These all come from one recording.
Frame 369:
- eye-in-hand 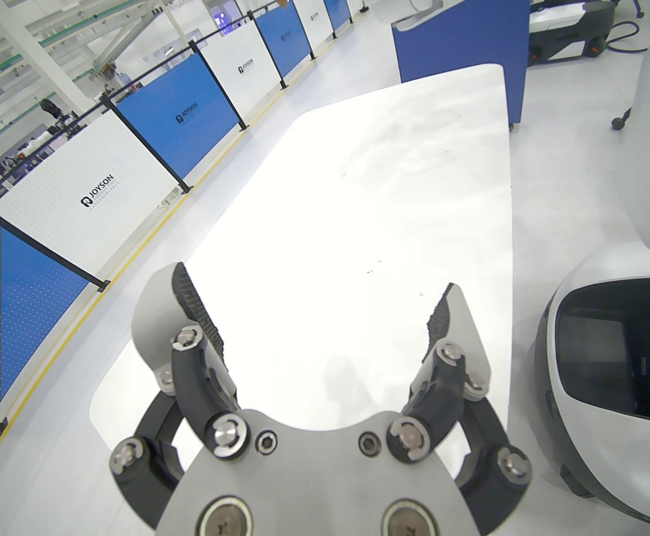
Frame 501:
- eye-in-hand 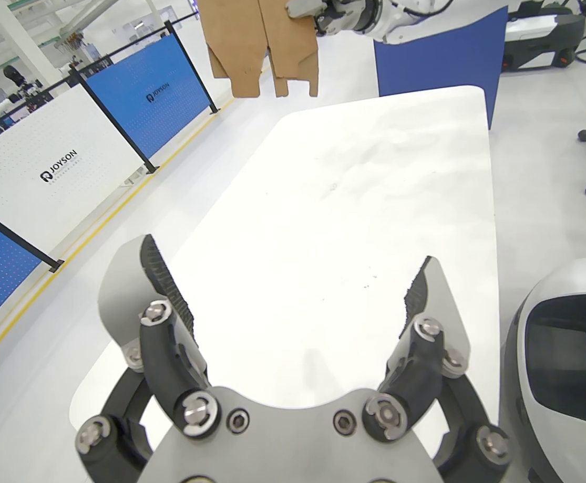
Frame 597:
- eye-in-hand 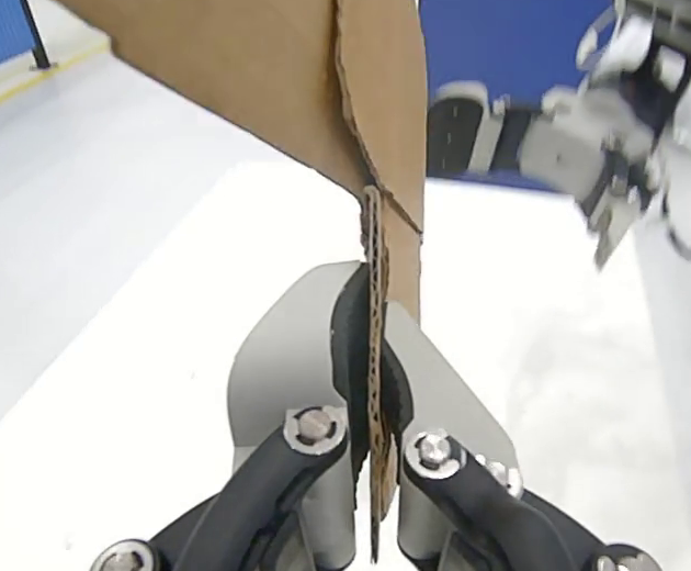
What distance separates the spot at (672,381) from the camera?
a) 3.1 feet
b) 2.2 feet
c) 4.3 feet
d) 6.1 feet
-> c)
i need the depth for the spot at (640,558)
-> 0.2 feet
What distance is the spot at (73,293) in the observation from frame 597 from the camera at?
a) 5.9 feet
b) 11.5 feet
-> a)
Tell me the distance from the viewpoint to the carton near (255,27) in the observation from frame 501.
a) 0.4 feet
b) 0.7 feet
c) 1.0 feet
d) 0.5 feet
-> c)
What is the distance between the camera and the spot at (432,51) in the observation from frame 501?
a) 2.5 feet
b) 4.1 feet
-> b)
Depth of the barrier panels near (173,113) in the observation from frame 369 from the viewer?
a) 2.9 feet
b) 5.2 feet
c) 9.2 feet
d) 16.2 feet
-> c)
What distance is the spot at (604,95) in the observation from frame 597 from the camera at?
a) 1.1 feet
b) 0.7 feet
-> a)
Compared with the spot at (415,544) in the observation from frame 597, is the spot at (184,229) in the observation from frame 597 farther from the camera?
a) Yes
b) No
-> a)
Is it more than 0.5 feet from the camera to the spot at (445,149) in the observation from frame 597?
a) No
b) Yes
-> b)
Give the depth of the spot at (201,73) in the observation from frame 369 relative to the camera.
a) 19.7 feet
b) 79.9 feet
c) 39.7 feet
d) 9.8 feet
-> d)
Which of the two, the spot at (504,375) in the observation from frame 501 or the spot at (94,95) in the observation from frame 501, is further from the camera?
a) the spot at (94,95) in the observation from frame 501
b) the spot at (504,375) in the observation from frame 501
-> a)
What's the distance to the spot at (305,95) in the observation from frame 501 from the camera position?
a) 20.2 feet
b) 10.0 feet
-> b)
